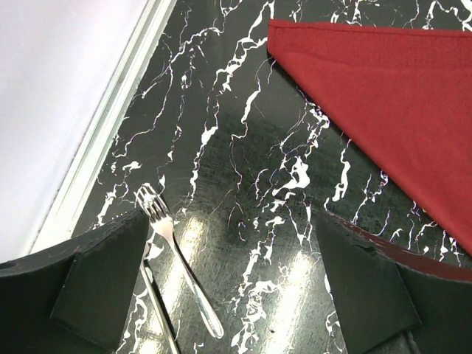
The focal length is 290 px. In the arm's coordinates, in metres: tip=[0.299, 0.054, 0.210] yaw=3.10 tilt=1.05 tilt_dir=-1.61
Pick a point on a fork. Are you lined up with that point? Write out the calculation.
Fork: at (151, 202)
Spot straight below the gripper: (236, 225)
Error right in the image ≈ -0.103 m
Error up in the image ≈ 0.027 m
Image right, in the arm's axes = (cos(yaw), sin(yaw)) = (cos(3.10), sin(3.10)) = (-0.999, 0.042)
Image up, in the arm's axes = (-sin(yaw), cos(yaw)) = (-0.042, -0.999)
Move = error right × image right + error up × image up = -0.103 × (-0.999, 0.042) + 0.027 × (-0.042, -0.999) = (0.102, -0.031) m
Goal = tip + move = (0.299, 0.054) + (0.102, -0.031) = (0.401, 0.023) m
Distance to move = √(0.102² + (-0.031)²) = 0.107 m
Lined up (within 0.02 m)? 0.107 ≥ 0.02, so no
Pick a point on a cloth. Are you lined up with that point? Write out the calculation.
Cloth: at (394, 86)
Spot straight below the gripper: (236, 225)
Error right in the image ≈ 0.203 m
Error up in the image ≈ 0.179 m
Image right, in the arm's axes = (cos(yaw), sin(yaw)) = (cos(3.10), sin(3.10)) = (-0.999, 0.042)
Image up, in the arm's axes = (-sin(yaw), cos(yaw)) = (-0.042, -0.999)
Move = error right × image right + error up × image up = 0.203 × (-0.999, 0.042) + 0.179 × (-0.042, -0.999) = (-0.210, -0.170) m
Goal = tip + move = (0.299, 0.054) + (-0.210, -0.170) = (0.089, -0.116) m
Distance to move = √((-0.210)² + (-0.170)²) = 0.270 m
Lined up (within 0.02 m)? 0.270 ≥ 0.02, so no
